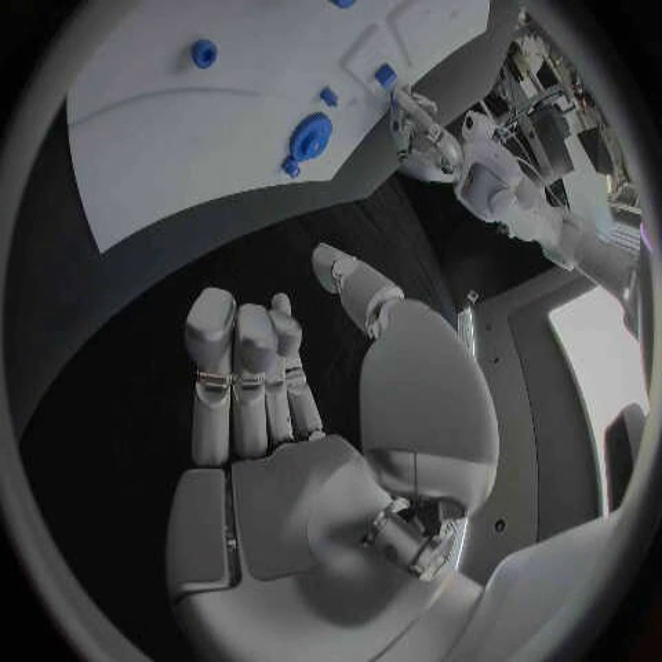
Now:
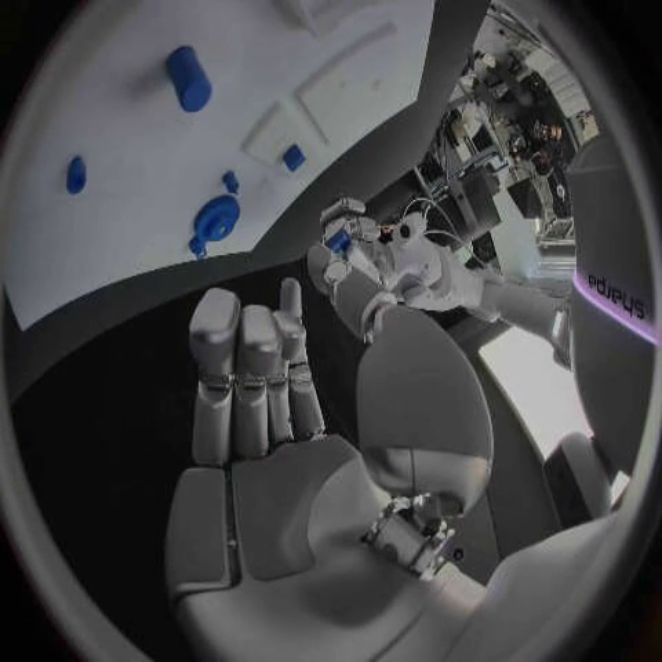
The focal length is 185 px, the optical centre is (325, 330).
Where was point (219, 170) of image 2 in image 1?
[319, 85]
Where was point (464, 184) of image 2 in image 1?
[533, 121]
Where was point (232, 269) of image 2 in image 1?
[311, 200]
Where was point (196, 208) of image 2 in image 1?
[294, 123]
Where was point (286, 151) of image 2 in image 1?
[377, 69]
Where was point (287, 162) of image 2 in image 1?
[378, 79]
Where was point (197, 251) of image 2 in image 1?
[291, 170]
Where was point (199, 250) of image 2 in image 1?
[292, 169]
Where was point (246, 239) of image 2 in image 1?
[329, 165]
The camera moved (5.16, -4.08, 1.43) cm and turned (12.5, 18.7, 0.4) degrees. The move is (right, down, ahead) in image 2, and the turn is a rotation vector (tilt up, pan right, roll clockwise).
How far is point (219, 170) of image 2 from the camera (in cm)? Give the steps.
Same point in image 1: (319, 85)
Lens distortion: too large to triangulate
Depth ≈ 14.0 cm
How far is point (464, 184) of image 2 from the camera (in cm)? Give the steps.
Same point in image 1: (533, 121)
Lens distortion: too large to triangulate
Depth ≈ 93.1 cm
